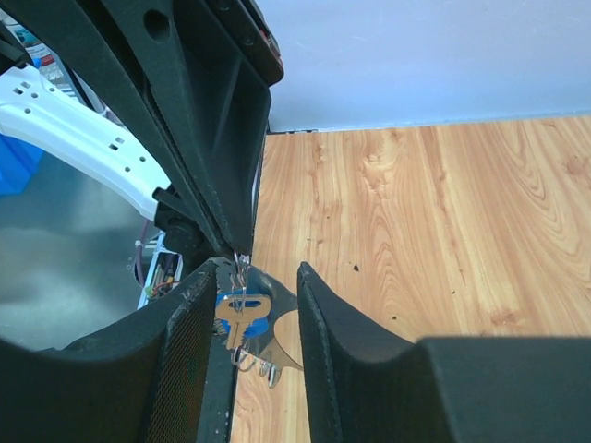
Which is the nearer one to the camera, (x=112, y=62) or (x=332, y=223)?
(x=112, y=62)

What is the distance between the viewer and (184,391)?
0.295 feet

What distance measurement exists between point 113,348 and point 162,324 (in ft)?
0.056

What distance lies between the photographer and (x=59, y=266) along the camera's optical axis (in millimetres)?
523

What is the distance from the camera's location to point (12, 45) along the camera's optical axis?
382 mm

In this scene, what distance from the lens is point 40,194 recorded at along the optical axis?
614 mm

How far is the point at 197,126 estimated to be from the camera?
0.435 feet

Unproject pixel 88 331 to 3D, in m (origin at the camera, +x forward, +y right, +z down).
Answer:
(0.460, -0.248, 0.132)

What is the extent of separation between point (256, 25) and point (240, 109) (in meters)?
0.034

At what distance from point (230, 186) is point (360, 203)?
1.367 ft

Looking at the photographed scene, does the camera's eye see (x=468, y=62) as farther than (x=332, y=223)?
Yes

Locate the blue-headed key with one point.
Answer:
(244, 313)

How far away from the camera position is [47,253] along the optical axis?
53.8 centimetres

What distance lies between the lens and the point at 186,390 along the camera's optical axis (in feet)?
0.300

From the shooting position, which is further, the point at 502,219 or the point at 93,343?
the point at 502,219

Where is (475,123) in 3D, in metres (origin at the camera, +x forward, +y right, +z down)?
(0.624, 0.275, -0.151)

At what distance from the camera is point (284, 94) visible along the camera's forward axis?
669 mm

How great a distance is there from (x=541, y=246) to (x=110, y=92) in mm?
502
